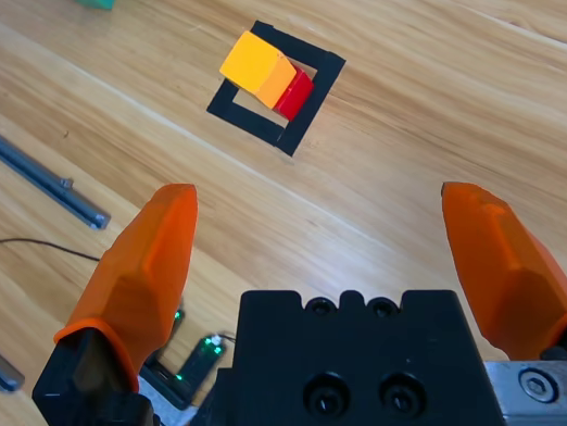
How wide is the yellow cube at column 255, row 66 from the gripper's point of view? 51 millimeters.
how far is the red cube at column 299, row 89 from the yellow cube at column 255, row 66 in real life 58 millimeters.
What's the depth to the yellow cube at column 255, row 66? 324 millimeters.
